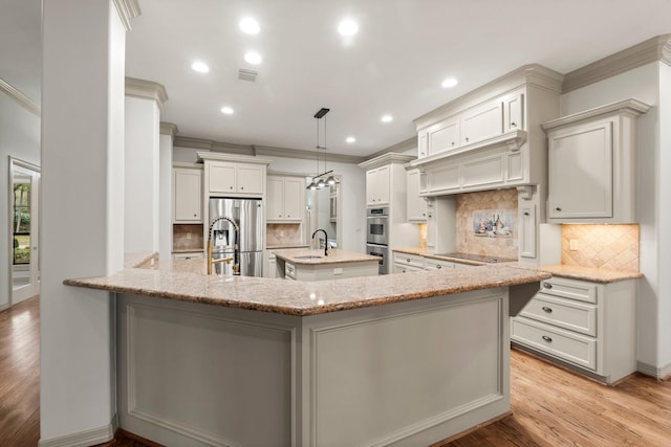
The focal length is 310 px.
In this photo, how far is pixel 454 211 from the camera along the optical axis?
15.0 ft

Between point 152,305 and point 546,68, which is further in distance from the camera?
point 546,68

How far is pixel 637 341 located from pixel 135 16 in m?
4.79

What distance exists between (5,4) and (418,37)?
10.2 ft

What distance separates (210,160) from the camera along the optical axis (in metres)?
5.14

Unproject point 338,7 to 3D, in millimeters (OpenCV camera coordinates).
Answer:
(19, -1560, 2205)

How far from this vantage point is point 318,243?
681 centimetres

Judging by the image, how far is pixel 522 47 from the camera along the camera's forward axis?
2689 mm

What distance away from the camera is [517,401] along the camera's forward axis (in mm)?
2221

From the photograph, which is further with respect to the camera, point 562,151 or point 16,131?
point 16,131

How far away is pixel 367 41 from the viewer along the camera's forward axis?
8.52ft

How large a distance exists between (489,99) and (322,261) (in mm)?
2658

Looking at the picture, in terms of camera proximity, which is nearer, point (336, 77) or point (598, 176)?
point (598, 176)

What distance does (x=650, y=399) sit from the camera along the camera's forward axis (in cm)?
227

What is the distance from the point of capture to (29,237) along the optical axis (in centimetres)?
487

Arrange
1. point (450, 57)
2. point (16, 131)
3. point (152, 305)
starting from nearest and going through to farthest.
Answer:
point (152, 305), point (450, 57), point (16, 131)

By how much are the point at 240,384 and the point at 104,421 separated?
925 mm

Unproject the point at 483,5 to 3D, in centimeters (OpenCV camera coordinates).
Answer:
(106, -155, 218)

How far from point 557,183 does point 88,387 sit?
4.02 m

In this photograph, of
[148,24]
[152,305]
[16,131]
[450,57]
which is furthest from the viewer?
[16,131]

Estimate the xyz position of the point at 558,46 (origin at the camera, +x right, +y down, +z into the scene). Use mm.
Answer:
(1952, -1552, 2674)

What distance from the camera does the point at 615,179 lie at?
103 inches

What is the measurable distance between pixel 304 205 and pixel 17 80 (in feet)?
14.1
